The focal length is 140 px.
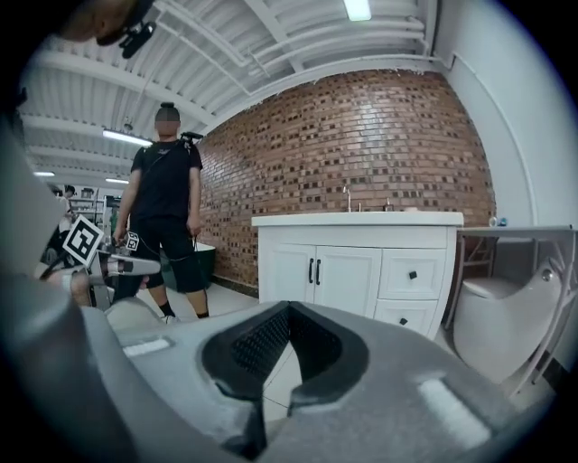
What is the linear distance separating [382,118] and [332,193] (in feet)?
2.770

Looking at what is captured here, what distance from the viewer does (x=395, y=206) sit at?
2.807ft

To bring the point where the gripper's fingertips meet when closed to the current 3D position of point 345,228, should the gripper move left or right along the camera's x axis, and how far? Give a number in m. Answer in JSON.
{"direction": "right", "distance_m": 0.247}

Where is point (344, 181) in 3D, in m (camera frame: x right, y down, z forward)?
(0.432, -0.401, 1.013)

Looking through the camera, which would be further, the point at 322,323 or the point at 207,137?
the point at 207,137

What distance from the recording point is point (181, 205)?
28.15 inches

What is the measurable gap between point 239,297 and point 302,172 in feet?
4.705

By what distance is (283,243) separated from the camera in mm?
709

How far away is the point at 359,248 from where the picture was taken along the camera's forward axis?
54.6 centimetres

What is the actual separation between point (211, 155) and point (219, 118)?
0.781 meters

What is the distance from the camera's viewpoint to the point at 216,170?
5.532 ft

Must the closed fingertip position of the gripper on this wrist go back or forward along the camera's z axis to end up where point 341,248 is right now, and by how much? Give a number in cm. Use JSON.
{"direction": "forward", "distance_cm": 47.3}

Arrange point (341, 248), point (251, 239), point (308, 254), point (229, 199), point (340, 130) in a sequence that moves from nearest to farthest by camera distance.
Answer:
point (341, 248) < point (308, 254) < point (340, 130) < point (251, 239) < point (229, 199)

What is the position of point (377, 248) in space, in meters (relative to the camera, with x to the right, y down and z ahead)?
(0.364, 0.070, 0.516)

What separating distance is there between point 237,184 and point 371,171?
138.7 cm

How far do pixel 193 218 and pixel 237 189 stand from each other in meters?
0.839

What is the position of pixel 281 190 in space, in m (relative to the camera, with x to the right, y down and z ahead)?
(-0.086, -0.387, 1.250)

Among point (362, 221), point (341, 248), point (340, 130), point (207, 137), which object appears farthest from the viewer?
point (207, 137)

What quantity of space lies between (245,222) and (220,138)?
1.431 metres

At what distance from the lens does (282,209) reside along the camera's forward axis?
1.245 m

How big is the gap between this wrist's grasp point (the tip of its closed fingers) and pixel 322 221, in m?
0.502

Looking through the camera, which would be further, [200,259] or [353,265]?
[200,259]

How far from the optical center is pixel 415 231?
1.449 ft

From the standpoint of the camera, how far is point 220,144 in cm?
168.1

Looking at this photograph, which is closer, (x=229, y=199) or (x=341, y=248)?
(x=341, y=248)

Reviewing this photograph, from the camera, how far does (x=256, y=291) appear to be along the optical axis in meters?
1.374

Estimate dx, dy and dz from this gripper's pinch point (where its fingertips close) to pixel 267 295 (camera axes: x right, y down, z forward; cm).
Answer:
(-12.7, 32.3, 64.9)
